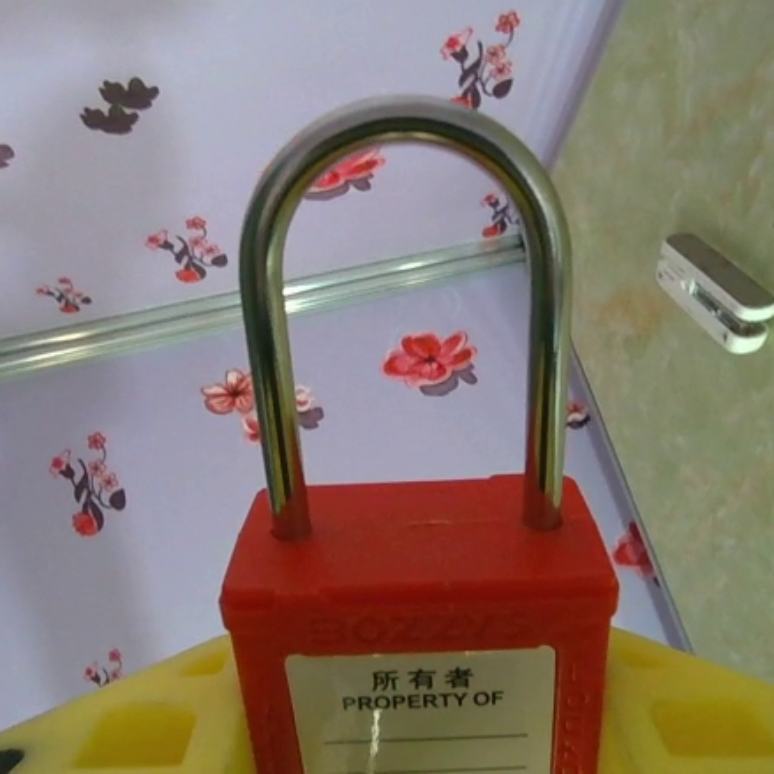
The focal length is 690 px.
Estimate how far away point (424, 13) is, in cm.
53.2
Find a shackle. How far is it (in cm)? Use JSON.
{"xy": [346, 131], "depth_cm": 5.7}
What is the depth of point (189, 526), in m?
0.768
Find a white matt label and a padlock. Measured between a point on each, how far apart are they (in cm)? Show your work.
White matt label: pixel (429, 736), depth ≈ 6.8 cm
Padlock: pixel (420, 626), depth ≈ 6.3 cm
Difference across the image ≈ 1.3 cm
Depth difference = 6.8 − 6.3 = 0.5 cm
Total distance = √(difference across the image² + depth difference²) = √(1.3² + 0.5²) = 1.4 cm
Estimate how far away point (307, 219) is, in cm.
74.4
